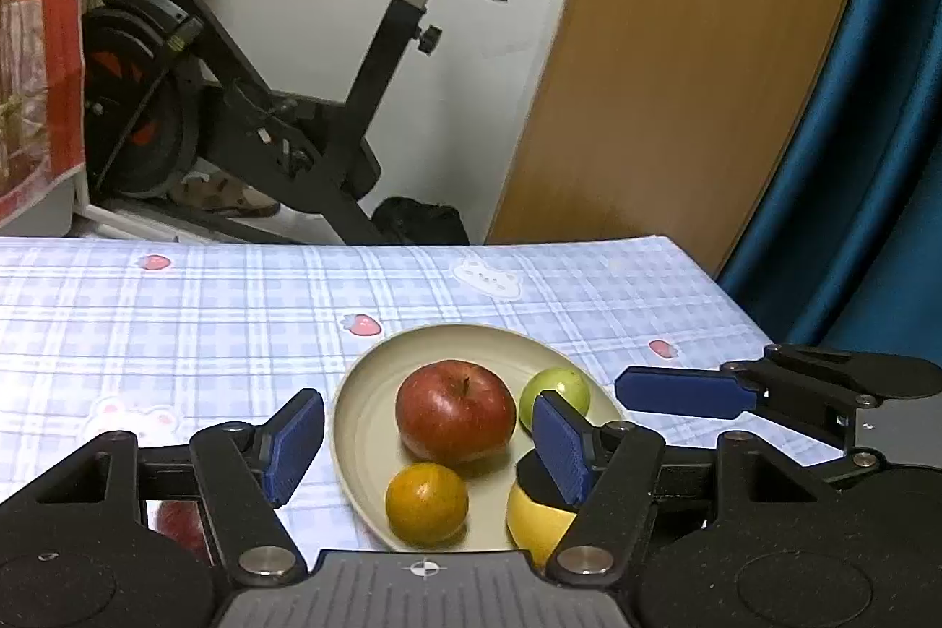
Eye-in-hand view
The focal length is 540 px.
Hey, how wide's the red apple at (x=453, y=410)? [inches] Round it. 3 inches
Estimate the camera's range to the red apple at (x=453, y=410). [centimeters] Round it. 28 centimeters
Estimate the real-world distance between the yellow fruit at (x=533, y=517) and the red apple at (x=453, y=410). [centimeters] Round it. 7 centimeters
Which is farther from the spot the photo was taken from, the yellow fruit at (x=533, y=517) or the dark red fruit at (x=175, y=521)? the yellow fruit
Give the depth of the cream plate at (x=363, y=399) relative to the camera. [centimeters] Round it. 33 centimeters
